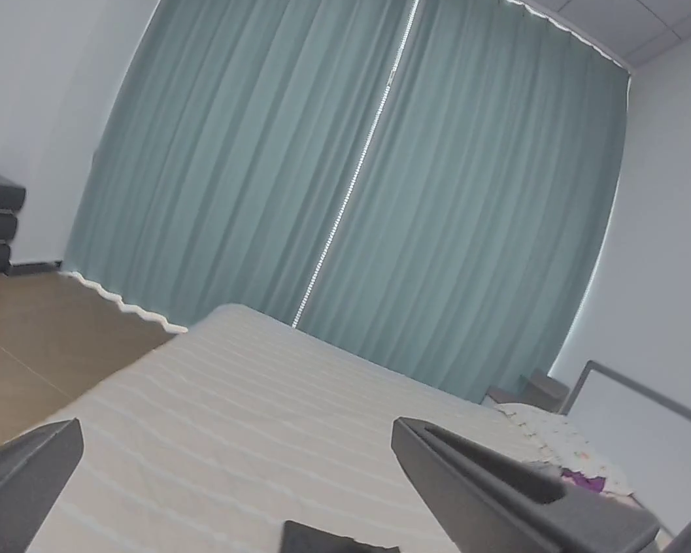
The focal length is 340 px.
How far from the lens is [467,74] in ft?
6.29

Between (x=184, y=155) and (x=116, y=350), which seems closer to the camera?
(x=116, y=350)

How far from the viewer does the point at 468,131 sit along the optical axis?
1.95 meters

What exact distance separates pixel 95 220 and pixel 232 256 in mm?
996

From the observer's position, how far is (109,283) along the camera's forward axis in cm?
184.7

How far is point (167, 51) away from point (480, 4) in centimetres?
210.0

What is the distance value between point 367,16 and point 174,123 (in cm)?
138.4

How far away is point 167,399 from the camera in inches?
24.65

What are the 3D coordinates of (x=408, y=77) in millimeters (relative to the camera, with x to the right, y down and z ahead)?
(431, -1155, 1881)

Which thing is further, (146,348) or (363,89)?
(363,89)

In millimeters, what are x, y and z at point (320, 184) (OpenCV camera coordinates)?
(-132, -525, 1908)

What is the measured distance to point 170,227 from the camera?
72.94 inches

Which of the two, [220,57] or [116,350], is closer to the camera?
[116,350]

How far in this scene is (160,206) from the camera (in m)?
1.83

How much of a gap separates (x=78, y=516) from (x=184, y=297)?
1765 millimetres

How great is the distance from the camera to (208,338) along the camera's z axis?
3.474ft

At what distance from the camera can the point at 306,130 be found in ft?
6.12

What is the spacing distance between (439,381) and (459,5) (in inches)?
93.09

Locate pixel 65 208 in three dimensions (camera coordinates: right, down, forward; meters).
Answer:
(-1.749, -0.439, 1.639)

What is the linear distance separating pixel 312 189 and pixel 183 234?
822 mm

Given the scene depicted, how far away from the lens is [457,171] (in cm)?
196.8
